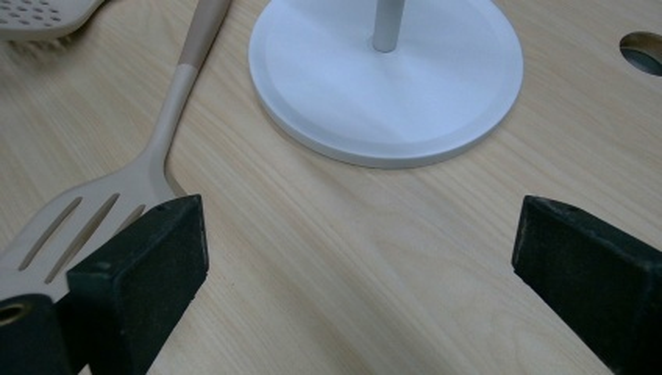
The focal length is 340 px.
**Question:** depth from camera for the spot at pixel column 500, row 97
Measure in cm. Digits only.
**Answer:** 23.7

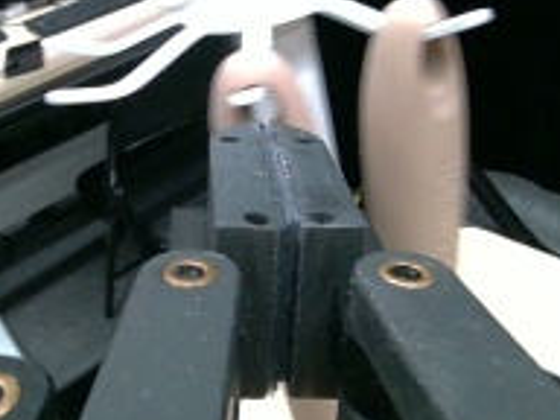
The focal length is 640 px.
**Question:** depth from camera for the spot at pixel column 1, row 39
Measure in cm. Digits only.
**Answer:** 131.2

